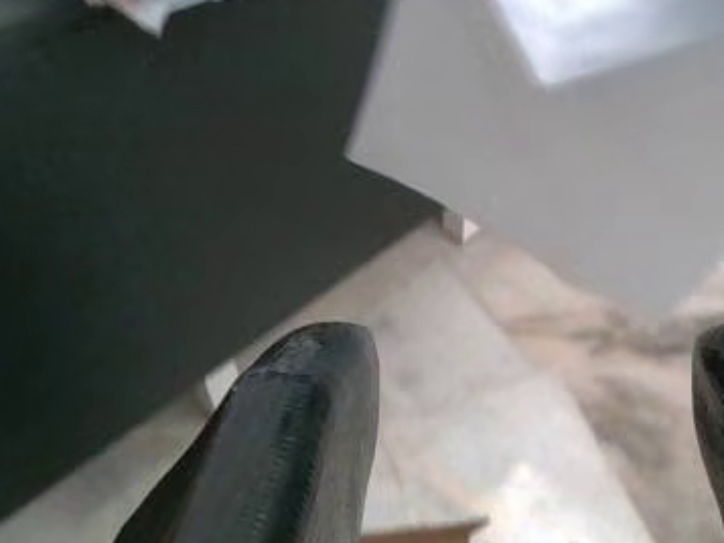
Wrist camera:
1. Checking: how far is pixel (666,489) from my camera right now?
84.2 centimeters
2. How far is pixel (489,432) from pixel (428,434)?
6.8 centimeters
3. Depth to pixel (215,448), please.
6.9 centimeters
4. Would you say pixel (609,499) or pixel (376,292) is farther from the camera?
pixel (376,292)
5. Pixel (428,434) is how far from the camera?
90.4 centimeters
